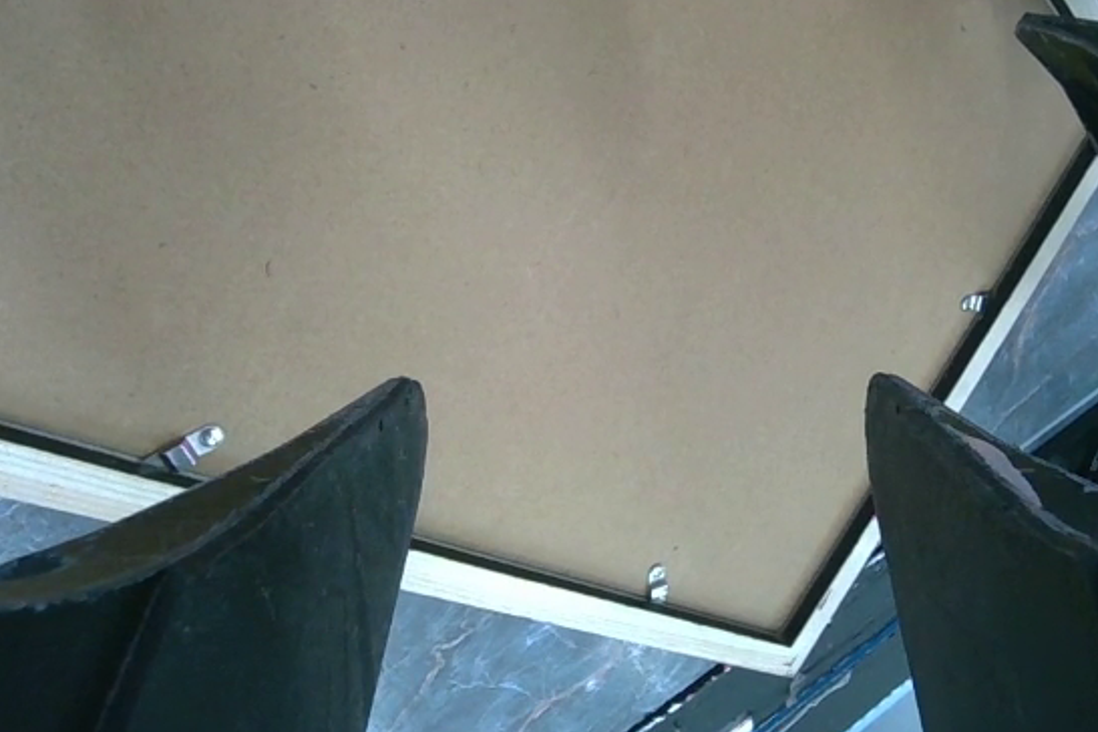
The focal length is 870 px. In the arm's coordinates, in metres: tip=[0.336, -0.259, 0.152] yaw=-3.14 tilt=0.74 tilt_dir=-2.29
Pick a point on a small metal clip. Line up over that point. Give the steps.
Small metal clip: at (179, 455)
Spot straight below the gripper: (406, 207)
Gap right in the picture ≈ -0.073 m
Gap up in the picture ≈ -0.063 m
Picture right, in the arm's axes = (cos(yaw), sin(yaw)) = (cos(-3.14), sin(-3.14)) = (-1.000, -0.002)
Picture up, in the arm's axes = (-sin(yaw), cos(yaw)) = (0.002, -1.000)
Move = gap right · picture right + gap up · picture up = -0.073 · (-1.000, -0.002) + (-0.063) · (0.002, -1.000) = (0.073, 0.063) m
New position = tip + move = (0.336, -0.259) + (0.073, 0.063) = (0.409, -0.196) m
Distance to move = √(0.073² + 0.063²) = 0.096 m
Lined up already (within 0.02 m)? 0.096 ≥ 0.02, so no
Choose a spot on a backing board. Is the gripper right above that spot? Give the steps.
Backing board: at (523, 103)
Spot straight below the gripper: (406, 207)
Gap right in the picture ≈ 0.039 m
Gap up in the picture ≈ 0.028 m
Picture right, in the arm's axes = (cos(yaw), sin(yaw)) = (cos(-3.14), sin(-3.14)) = (-1.000, -0.002)
Picture up, in the arm's axes = (-sin(yaw), cos(yaw)) = (0.002, -1.000)
Move = gap right · picture right + gap up · picture up = 0.039 · (-1.000, -0.002) + 0.028 · (0.002, -1.000) = (-0.039, -0.028) m
New position = tip + move = (0.336, -0.259) + (-0.039, -0.028) = (0.297, -0.287) m
Distance to move = √((-0.039)² + (-0.028)²) = 0.048 m
Lined up (within 0.02 m)? 0.048 ≥ 0.02, so no
